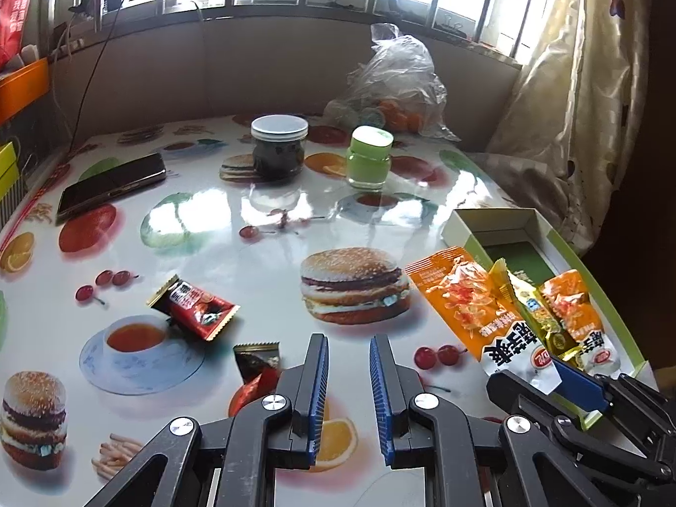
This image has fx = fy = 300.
Which direction, left or right as seen in the image, should the phone at (91, 192) be nudged to get it closer to the green jar at (368, 161)?
[A] right
[B] left
[A] right
If a divider were set up midway between the phone at (91, 192) and the green jar at (368, 161), which compartment would the green jar at (368, 161) end up in, from the camera's view: right or left?
[A] right
[B] left
[A] right
